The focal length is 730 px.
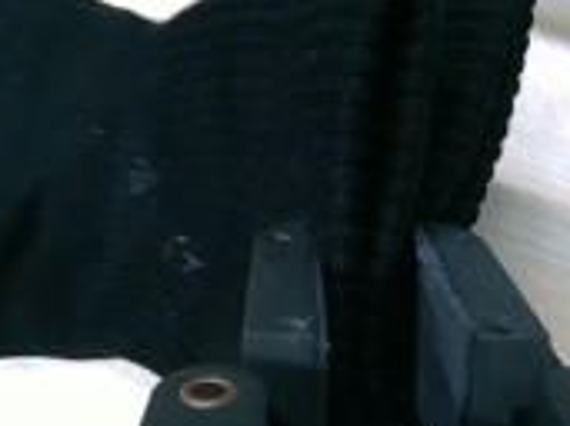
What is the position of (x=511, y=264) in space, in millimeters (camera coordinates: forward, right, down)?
(147, 46, 11)

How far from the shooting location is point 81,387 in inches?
6.79

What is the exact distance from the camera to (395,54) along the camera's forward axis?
0.097 meters

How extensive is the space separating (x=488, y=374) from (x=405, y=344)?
0.026m

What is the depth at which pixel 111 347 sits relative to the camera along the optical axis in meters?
0.166

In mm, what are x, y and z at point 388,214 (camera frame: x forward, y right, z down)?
(96, 14, 0)

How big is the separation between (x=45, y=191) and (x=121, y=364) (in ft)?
0.157

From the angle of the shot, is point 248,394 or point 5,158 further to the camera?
point 5,158

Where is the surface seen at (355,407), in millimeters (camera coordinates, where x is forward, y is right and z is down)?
(96, 9, 26)

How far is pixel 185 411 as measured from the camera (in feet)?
0.222

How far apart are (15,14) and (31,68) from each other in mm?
18

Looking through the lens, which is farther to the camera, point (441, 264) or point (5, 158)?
point (5, 158)

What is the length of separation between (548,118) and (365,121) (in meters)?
0.071

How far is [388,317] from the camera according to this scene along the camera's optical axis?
96 millimetres

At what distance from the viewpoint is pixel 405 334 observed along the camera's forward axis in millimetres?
97

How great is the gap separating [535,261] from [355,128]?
6.8cm

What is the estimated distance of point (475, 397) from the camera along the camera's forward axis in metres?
0.073

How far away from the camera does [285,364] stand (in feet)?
0.244

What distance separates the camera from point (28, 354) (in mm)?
177
